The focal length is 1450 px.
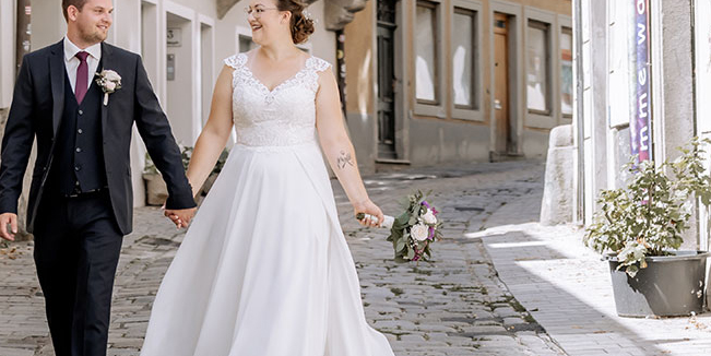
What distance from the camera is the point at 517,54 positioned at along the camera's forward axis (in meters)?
31.6

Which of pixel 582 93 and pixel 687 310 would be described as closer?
pixel 687 310

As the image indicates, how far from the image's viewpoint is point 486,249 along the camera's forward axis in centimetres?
1498

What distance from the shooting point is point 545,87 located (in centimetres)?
3304

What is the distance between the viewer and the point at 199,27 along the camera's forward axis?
833 inches

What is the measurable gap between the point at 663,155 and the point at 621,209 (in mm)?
1245

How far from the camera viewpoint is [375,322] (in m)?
9.80

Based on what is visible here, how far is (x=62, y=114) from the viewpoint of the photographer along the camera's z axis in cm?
579

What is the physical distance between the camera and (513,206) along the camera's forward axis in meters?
19.7

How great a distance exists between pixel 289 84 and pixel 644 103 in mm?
6235

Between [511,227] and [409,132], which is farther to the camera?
[409,132]

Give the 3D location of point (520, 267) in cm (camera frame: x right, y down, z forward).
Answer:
(150, 81, 1326)

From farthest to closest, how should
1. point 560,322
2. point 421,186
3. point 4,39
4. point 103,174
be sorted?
point 421,186 > point 4,39 > point 560,322 > point 103,174

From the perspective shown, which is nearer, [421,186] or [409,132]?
[421,186]

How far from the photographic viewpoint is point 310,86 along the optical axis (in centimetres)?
638

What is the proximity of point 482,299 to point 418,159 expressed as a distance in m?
17.2

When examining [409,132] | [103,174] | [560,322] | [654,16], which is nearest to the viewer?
[103,174]

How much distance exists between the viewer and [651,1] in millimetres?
11758

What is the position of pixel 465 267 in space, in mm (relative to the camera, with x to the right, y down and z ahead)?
(1027, 830, 13531)

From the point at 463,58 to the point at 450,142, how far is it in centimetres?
209

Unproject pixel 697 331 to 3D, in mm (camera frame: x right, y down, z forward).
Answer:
(2157, 970, 9230)

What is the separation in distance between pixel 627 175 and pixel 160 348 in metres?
8.24

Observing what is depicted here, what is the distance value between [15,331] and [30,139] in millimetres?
3787
